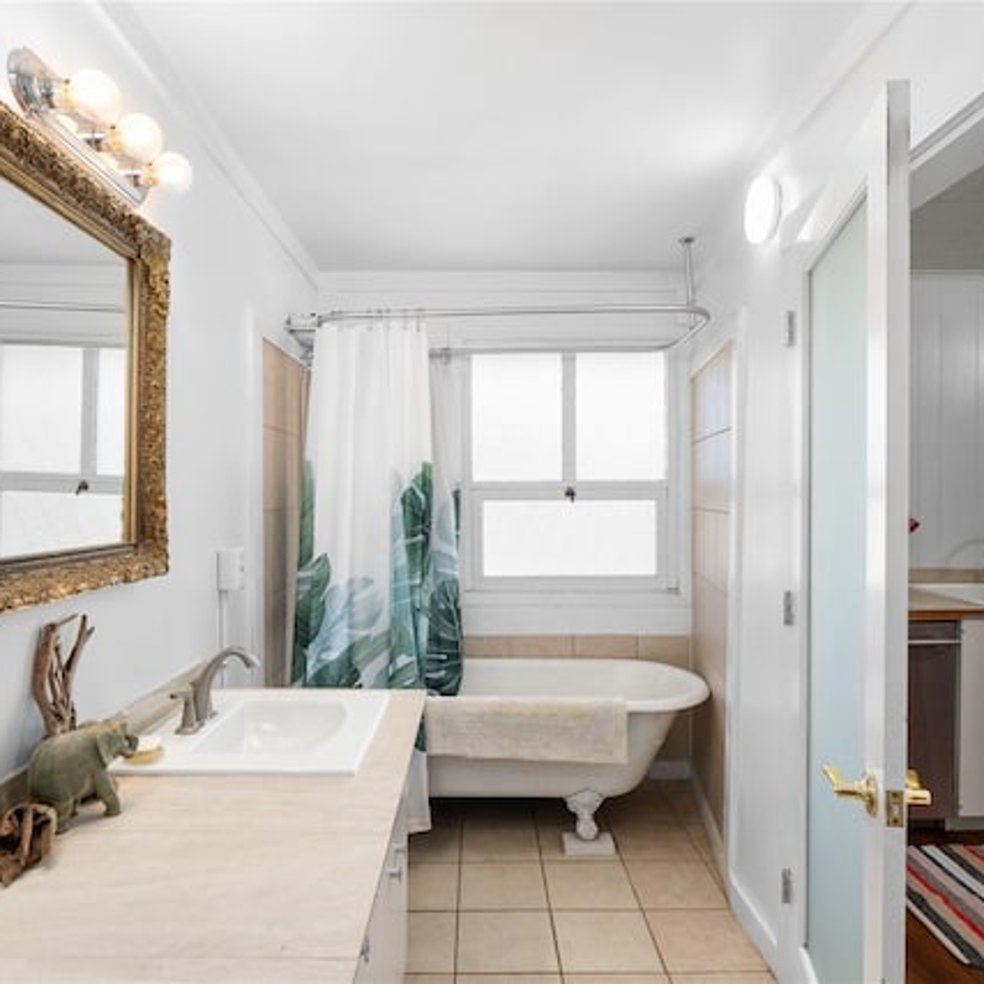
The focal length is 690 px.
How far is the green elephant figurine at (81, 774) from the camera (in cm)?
114.7
